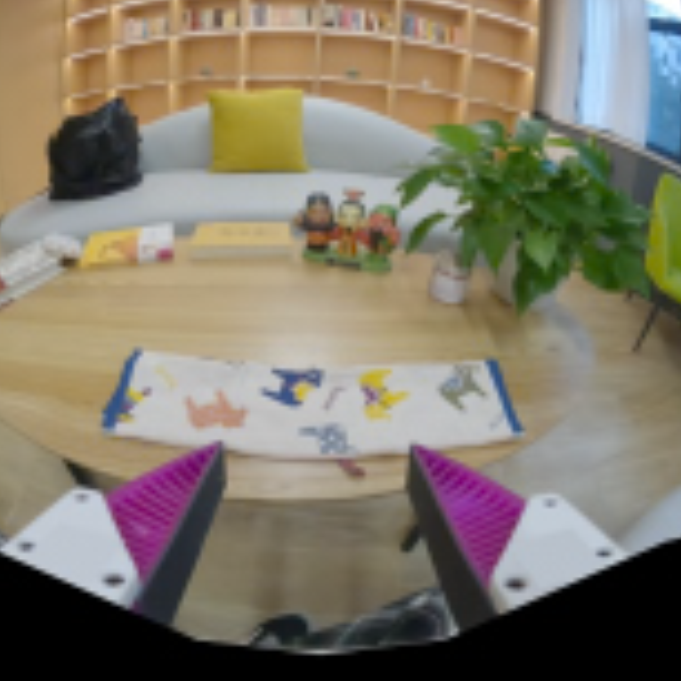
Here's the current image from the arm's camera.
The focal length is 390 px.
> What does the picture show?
A two-jawed gripper faces a wooden table with a patterned cloth, books, figurines and a leafy plant, with a sofa and bookshelves behind it.
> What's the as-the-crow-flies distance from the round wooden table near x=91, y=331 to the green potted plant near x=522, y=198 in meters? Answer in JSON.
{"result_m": 0.665}
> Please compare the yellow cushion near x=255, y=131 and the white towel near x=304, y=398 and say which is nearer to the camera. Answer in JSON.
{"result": "white towel"}
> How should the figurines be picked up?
Grip them gently around the body and keep them upright so they don't fall or chip.
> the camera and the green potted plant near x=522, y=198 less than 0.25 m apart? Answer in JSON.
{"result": false}
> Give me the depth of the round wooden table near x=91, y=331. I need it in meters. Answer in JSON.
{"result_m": 0.502}
